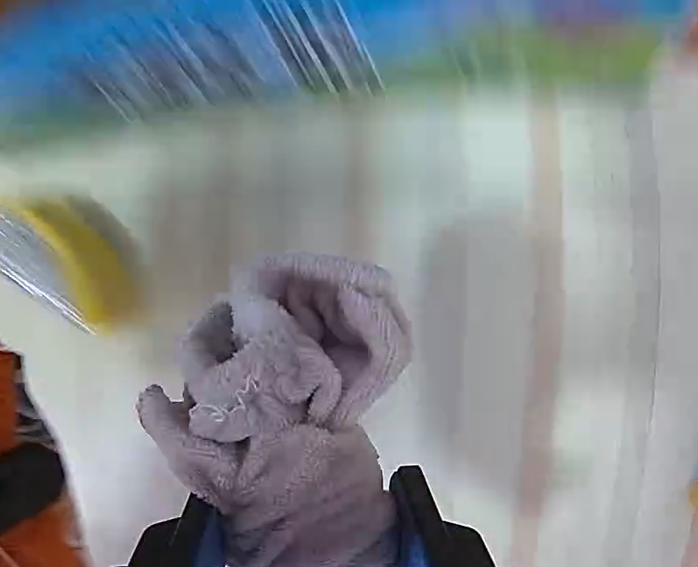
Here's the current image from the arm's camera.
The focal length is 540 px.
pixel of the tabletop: <533, 290>
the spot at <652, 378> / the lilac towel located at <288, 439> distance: 165 mm.
